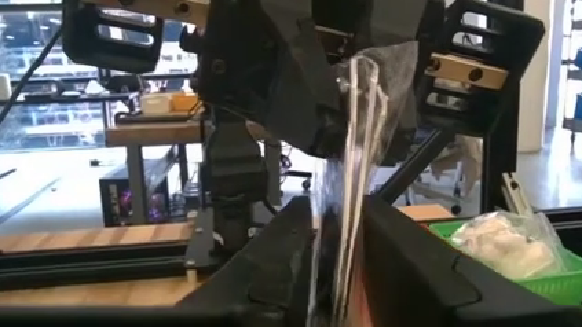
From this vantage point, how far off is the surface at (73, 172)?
410 cm
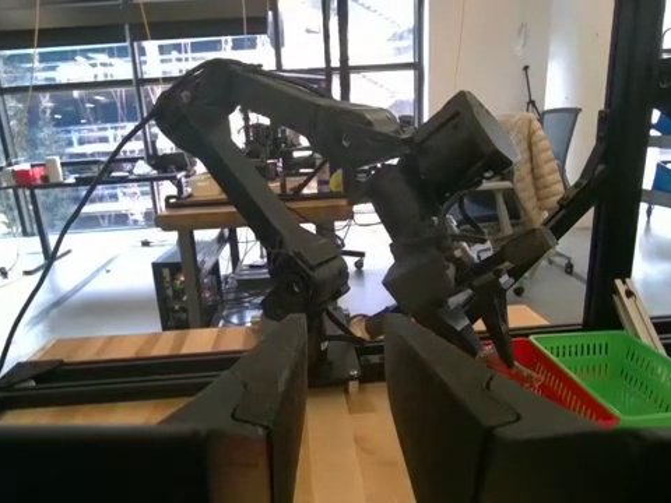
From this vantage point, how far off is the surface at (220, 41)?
396 cm
